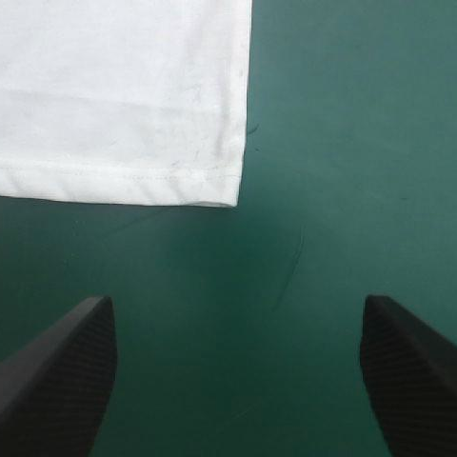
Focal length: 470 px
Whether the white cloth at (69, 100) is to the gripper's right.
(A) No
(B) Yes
A
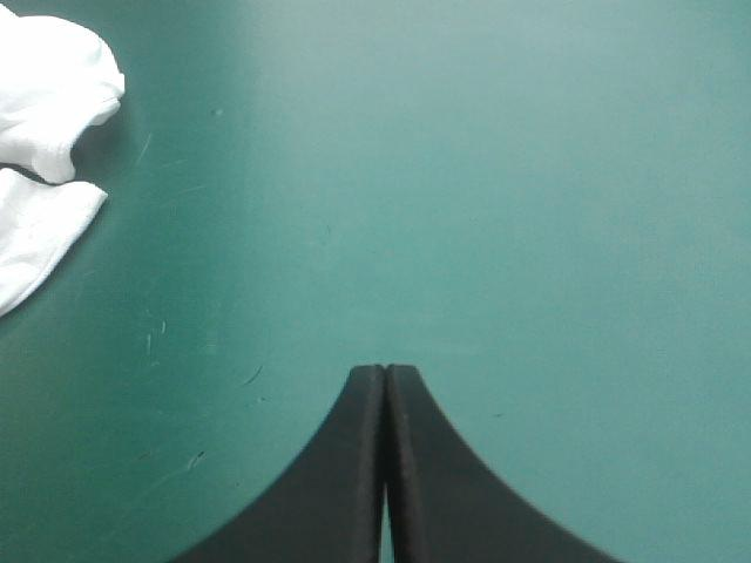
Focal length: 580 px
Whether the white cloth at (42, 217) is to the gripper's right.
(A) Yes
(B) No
B
